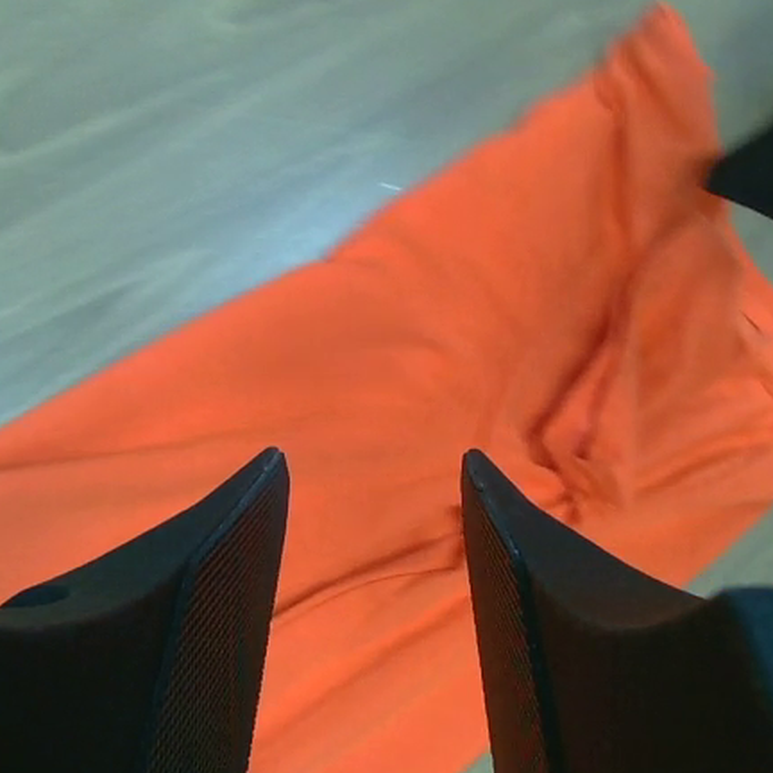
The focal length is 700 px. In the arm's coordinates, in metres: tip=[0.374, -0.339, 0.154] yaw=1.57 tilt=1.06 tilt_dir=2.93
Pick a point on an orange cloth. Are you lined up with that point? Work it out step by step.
Orange cloth: pixel (560, 312)
Where the gripper would land if lowered vertically: (266, 469)
Gap right in the image ≈ 0.130 m
Gap up in the image ≈ 0.071 m
Image right, in the arm's axes = (cos(yaw), sin(yaw)) = (cos(1.57), sin(1.57)) = (0.001, 1.000)
Image up, in the arm's axes = (-sin(yaw), cos(yaw)) = (-1.000, 0.001)
Move = gap right × image right + gap up × image up = 0.130 × (0.001, 1.000) + 0.071 × (-1.000, 0.001) = (-0.071, 0.130) m
New position = tip + move = (0.374, -0.339) + (-0.071, 0.130) = (0.303, -0.209) m
Length of the move = √((-0.071)² + 0.130²) = 0.148 m
Lined up (within 0.02 m)? 0.148 ≥ 0.02, so no
